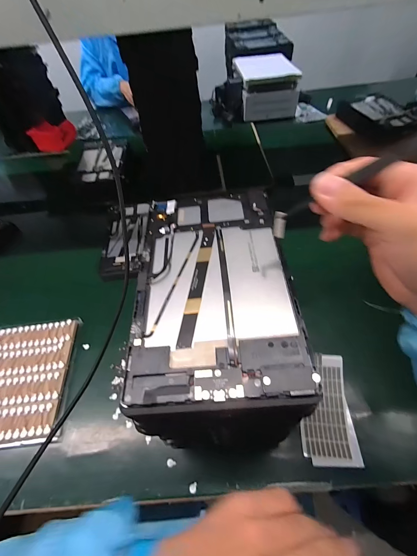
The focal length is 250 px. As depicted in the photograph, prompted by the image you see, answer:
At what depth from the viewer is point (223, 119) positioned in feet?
3.324

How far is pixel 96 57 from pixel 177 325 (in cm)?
144.4

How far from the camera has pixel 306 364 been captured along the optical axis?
7.50 inches

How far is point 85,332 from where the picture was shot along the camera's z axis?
51.7 centimetres

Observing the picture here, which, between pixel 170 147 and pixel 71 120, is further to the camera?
pixel 71 120

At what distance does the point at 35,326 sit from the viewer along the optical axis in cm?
51.4

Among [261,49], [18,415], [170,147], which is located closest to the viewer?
[18,415]

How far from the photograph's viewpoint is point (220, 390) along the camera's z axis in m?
0.186

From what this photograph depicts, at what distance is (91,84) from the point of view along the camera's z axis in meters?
1.172

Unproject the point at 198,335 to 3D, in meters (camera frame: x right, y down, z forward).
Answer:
(-0.008, 0.050, 0.218)

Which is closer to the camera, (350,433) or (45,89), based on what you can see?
(350,433)

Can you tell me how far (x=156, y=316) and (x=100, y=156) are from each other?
0.804 metres

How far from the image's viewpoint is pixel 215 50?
57.42 inches

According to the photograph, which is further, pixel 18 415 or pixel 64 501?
pixel 18 415

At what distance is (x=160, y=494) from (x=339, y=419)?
28.4cm

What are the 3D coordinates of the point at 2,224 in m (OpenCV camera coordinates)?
(-0.582, -0.150, 0.720)

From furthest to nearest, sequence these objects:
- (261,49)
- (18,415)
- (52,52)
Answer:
1. (261,49)
2. (52,52)
3. (18,415)

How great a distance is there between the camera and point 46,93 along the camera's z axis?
1036mm

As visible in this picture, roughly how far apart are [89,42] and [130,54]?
853 millimetres

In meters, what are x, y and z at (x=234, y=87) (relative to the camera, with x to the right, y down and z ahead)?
(0.097, -0.717, 0.958)

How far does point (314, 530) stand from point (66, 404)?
16.15 inches

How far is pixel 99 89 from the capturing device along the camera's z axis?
1174mm

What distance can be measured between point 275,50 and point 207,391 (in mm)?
1487
